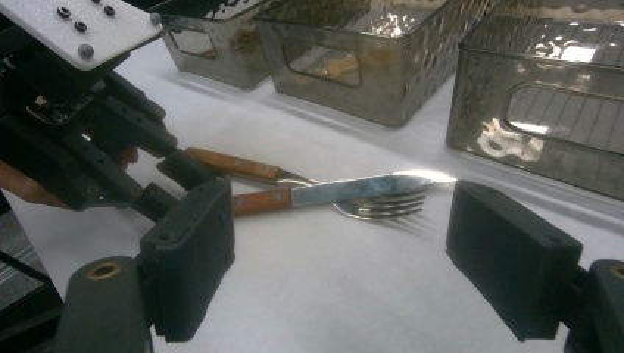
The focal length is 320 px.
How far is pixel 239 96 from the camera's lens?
1.138 ft

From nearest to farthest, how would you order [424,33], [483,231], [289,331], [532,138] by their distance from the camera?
1. [483,231]
2. [289,331]
3. [532,138]
4. [424,33]

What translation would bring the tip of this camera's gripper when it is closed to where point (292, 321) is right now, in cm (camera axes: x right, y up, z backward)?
(-1.9, -6.9, -5.5)

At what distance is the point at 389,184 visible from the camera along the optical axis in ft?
0.703

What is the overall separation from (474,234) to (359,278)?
0.101 metres

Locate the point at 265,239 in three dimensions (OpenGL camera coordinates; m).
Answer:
(-0.030, -0.040, -0.207)

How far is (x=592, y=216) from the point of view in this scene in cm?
18.1

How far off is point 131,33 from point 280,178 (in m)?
0.125

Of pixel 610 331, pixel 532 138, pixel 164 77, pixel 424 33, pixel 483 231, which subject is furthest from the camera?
pixel 164 77

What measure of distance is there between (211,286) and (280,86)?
0.274 m

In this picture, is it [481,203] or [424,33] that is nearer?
[481,203]

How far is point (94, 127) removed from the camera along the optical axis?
20.2cm

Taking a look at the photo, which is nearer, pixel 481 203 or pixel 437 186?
pixel 481 203

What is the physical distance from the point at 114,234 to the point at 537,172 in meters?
0.293

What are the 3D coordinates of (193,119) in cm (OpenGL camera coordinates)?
(-12.1, 5.8, -32.8)

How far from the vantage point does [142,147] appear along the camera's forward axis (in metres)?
0.218

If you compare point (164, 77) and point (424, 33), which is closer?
point (424, 33)

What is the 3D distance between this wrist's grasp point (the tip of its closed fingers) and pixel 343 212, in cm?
10.1

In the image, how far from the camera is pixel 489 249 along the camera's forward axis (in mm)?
81

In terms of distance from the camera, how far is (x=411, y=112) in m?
0.265

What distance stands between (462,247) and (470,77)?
0.137 metres

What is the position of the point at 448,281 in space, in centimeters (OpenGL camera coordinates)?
(7.2, -5.6, -16.9)

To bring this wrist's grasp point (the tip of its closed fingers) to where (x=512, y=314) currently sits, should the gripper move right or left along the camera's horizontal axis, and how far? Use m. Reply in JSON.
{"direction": "right", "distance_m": 0.038}

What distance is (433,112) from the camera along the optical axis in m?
0.271

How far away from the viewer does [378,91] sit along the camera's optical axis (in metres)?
0.247

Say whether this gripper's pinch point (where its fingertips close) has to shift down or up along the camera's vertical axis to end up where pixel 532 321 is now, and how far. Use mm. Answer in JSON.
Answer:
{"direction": "down", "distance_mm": 25}

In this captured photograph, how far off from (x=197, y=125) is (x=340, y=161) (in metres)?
0.158
